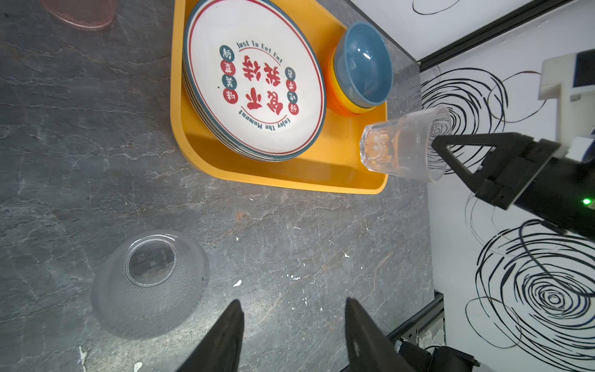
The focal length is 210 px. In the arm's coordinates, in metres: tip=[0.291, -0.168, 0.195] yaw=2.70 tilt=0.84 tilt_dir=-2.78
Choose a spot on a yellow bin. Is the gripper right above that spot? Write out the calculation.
Yellow bin: at (329, 168)
Going straight down, the gripper lands at: (194, 251)
Offset right in the image ≈ 0.227 m
Offset up in the image ≈ 0.116 m
Image right, in the arm's axes = (cos(yaw), sin(yaw)) = (cos(2.70), sin(2.70)) = (-0.904, 0.427)
Image up, in the arm's axes = (-sin(yaw), cos(yaw)) = (-0.427, -0.904)
Move = offset right × image right + offset up × image up = 0.227 × (-0.904, 0.427) + 0.116 × (-0.427, -0.904) = (-0.255, -0.008) m
Goal = tip + move = (0.291, -0.168) + (-0.255, -0.008) = (0.036, -0.176) m
Length of the move = √((-0.255)² + (-0.008)²) = 0.255 m
Lined up (within 0.02 m)? 0.255 ≥ 0.02, so no
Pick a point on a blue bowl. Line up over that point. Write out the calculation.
Blue bowl: at (362, 57)
Going straight down, the gripper lands at: (194, 251)
Offset right in the image ≈ 0.232 m
Offset up in the image ≈ 0.282 m
Image right, in the arm's axes = (cos(yaw), sin(yaw)) = (cos(2.70), sin(2.70)) = (-0.904, 0.427)
Image up, in the arm's axes = (-sin(yaw), cos(yaw)) = (-0.427, -0.904)
Move = offset right × image right + offset up × image up = 0.232 × (-0.904, 0.427) + 0.282 × (-0.427, -0.904) = (-0.330, -0.156) m
Goal = tip + move = (0.291, -0.168) + (-0.330, -0.156) = (-0.039, -0.324) m
Length of the move = √((-0.330)² + (-0.156)²) = 0.365 m
Lined up to begin with (within 0.02 m)? 0.365 ≥ 0.02, so no
